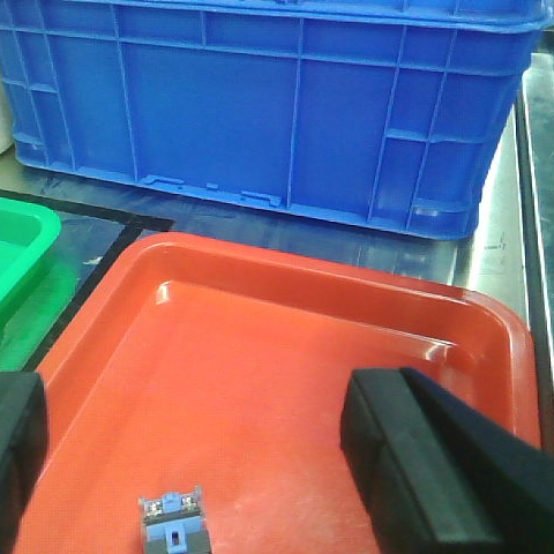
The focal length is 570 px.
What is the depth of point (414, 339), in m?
0.37
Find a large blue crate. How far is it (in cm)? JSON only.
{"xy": [357, 112], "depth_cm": 40.4}
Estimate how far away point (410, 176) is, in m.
0.42
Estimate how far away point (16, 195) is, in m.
0.53
